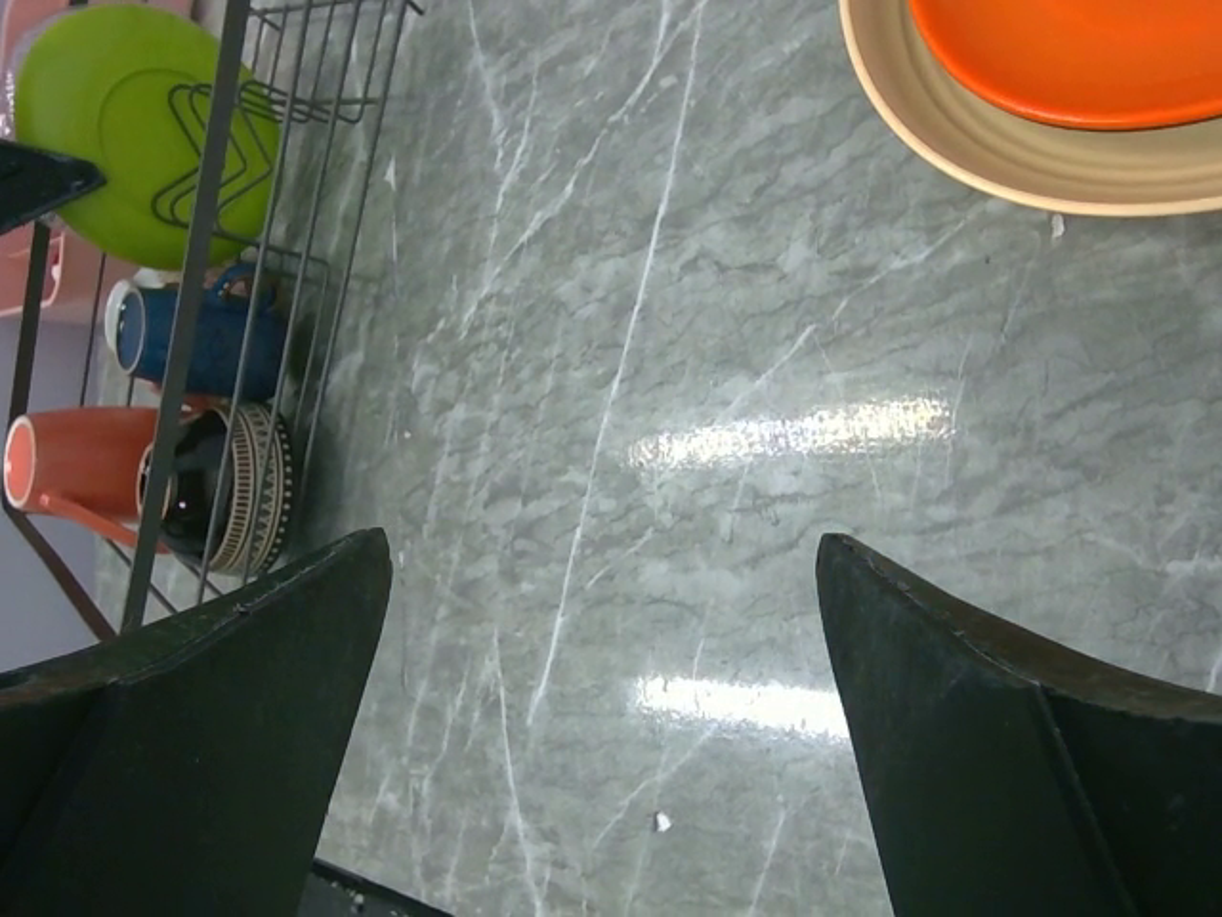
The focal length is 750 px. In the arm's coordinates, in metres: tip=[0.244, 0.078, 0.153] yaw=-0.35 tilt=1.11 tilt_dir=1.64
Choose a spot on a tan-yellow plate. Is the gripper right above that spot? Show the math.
Tan-yellow plate: at (1131, 172)
Where the gripper would land: (876, 534)
Gap right in the picture ≈ 0.082 m
Gap up in the picture ≈ 0.099 m
Picture right, in the arm's axes = (cos(yaw), sin(yaw)) = (cos(-0.35), sin(-0.35)) = (0.939, -0.343)
Picture up, in the arm's axes = (-sin(yaw), cos(yaw)) = (0.343, 0.939)
Move = gap right × picture right + gap up × picture up = 0.082 × (0.939, -0.343) + 0.099 × (0.343, 0.939) = (0.111, 0.065) m
Goal = tip + move = (0.244, 0.078) + (0.111, 0.065) = (0.355, 0.143) m
Length of the move = √(0.111² + 0.065²) = 0.129 m
Lined up (within 0.02 m)? 0.129 ≥ 0.02, so no
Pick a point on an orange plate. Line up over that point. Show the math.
Orange plate: at (1100, 65)
Where the gripper would land: (876, 534)
Gap right in the picture ≈ 0.077 m
Gap up in the picture ≈ 0.131 m
Picture right, in the arm's axes = (cos(yaw), sin(yaw)) = (cos(-0.35), sin(-0.35)) = (0.939, -0.343)
Picture up, in the arm's axes = (-sin(yaw), cos(yaw)) = (0.343, 0.939)
Move = gap right × picture right + gap up × picture up = 0.077 × (0.939, -0.343) + 0.131 × (0.343, 0.939) = (0.117, 0.097) m
Goal = tip + move = (0.244, 0.078) + (0.117, 0.097) = (0.361, 0.175) m
Length of the move = √(0.117² + 0.097²) = 0.152 m
Already lined up (within 0.02 m)? 0.152 ≥ 0.02, so no
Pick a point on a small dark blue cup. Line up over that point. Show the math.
Small dark blue cup: at (142, 323)
Where the gripper would land: (876, 534)
Gap right in the picture ≈ -0.361 m
Gap up in the picture ≈ 0.112 m
Picture right, in the arm's axes = (cos(yaw), sin(yaw)) = (cos(-0.35), sin(-0.35)) = (0.939, -0.343)
Picture up, in the arm's axes = (-sin(yaw), cos(yaw)) = (0.343, 0.939)
Move = gap right × picture right + gap up × picture up = -0.361 × (0.939, -0.343) + 0.112 × (0.343, 0.939) = (-0.301, 0.229) m
Goal = tip + move = (0.244, 0.078) + (-0.301, 0.229) = (-0.057, 0.307) m
Length of the move = √((-0.301)² + 0.229²) = 0.378 m
Already lined up (within 0.02 m)? 0.378 ≥ 0.02, so no
